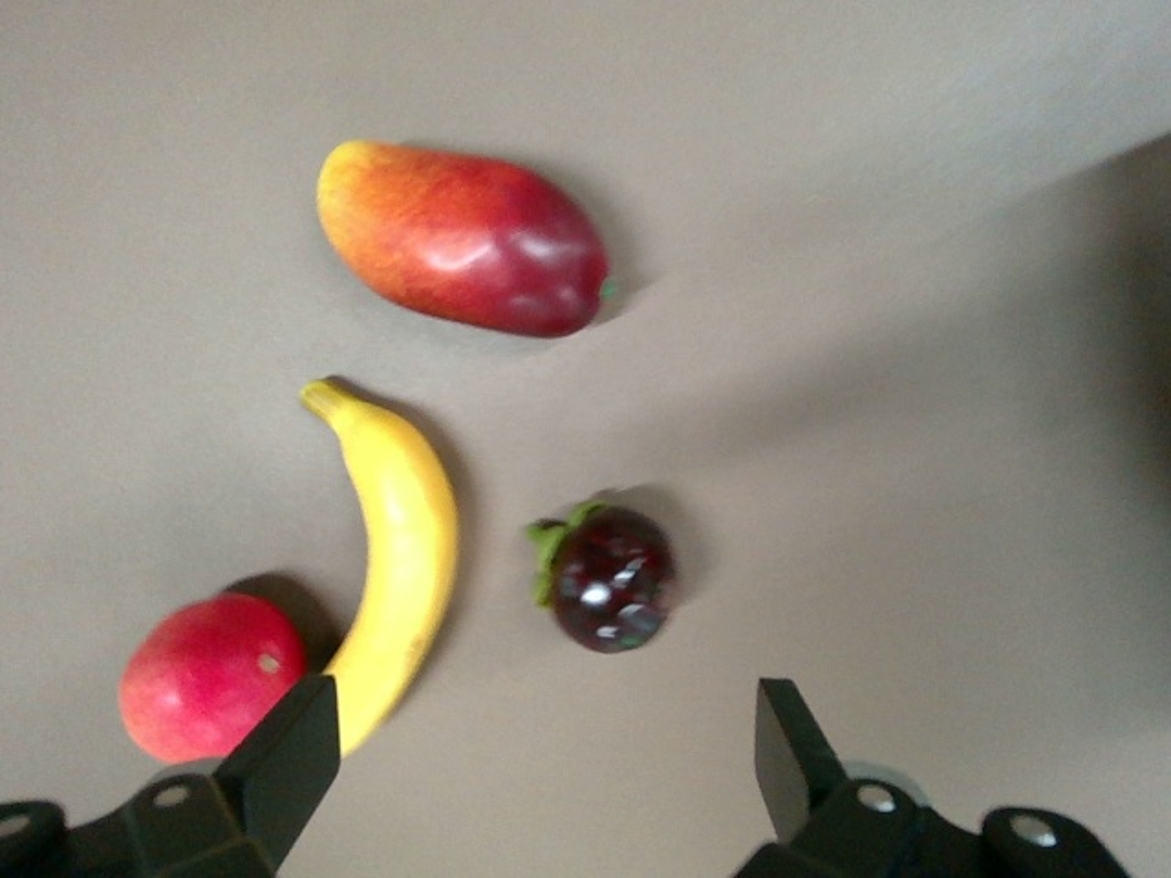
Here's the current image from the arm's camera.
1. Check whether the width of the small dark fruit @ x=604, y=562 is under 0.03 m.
no
